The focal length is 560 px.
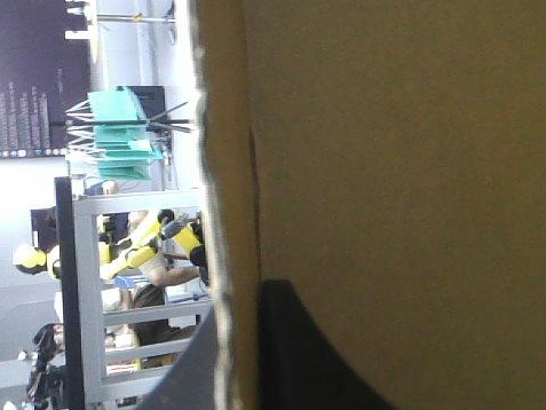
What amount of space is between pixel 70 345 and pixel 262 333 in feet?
6.488

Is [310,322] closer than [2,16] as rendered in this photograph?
Yes

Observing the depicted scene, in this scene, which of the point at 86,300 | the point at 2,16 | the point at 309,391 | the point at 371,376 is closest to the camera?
the point at 309,391

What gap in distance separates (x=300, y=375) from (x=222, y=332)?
16 mm

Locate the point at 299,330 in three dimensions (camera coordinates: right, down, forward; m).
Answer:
(0.004, 0.021, 0.095)

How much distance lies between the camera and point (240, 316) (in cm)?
9.7

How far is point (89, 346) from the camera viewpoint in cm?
197.6

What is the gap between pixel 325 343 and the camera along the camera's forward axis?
0.092 m

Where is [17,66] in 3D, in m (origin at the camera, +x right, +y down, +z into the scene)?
(-2.548, -1.380, 5.532)

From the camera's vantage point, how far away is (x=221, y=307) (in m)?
0.093

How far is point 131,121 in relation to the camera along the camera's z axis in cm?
480.3

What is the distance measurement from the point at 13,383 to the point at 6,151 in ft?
8.516

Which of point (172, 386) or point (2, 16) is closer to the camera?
point (172, 386)

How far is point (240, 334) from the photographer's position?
0.095m

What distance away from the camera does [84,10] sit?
5654 millimetres

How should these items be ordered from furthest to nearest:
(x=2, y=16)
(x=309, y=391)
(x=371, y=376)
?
(x=2, y=16) > (x=371, y=376) > (x=309, y=391)

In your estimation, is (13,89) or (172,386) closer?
(172,386)

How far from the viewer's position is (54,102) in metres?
5.712

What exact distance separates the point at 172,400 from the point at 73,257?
1924 mm

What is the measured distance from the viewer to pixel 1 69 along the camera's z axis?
18.006 ft

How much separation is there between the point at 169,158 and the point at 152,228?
3.125 ft

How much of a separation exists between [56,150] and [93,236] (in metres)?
4.242

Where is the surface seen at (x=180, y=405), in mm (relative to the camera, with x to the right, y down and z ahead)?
(-12, 26, 74)
